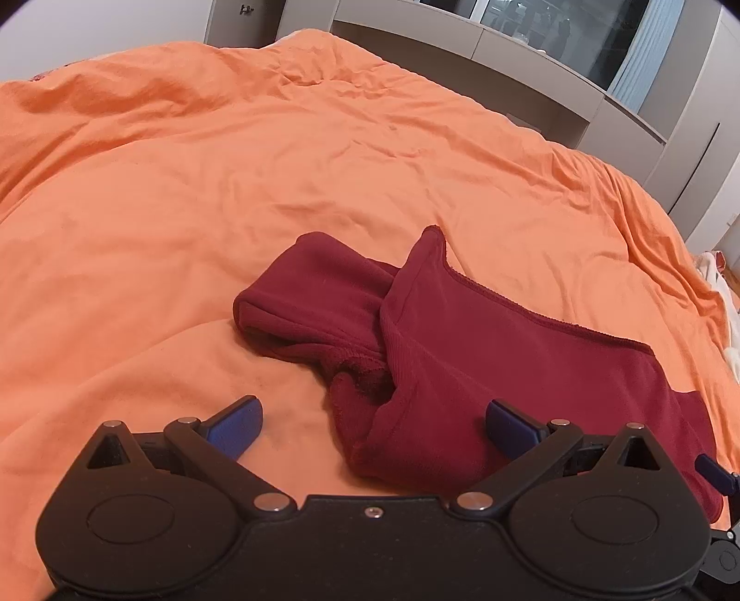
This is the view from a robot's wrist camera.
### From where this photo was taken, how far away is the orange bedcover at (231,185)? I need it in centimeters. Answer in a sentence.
The orange bedcover at (231,185) sits 34.7 centimeters from the camera.

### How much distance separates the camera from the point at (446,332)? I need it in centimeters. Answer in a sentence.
The point at (446,332) appears at a camera distance of 28.2 centimeters.

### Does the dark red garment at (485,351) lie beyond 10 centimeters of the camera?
Yes.

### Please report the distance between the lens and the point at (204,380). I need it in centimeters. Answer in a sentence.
The point at (204,380) lies at roughly 14.2 centimeters from the camera.

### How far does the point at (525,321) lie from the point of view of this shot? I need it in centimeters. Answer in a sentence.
The z-distance from the camera to the point at (525,321) is 35.4 centimeters.

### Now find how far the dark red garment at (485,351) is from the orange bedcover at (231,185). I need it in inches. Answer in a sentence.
The distance of the orange bedcover at (231,185) from the dark red garment at (485,351) is about 12.6 inches.

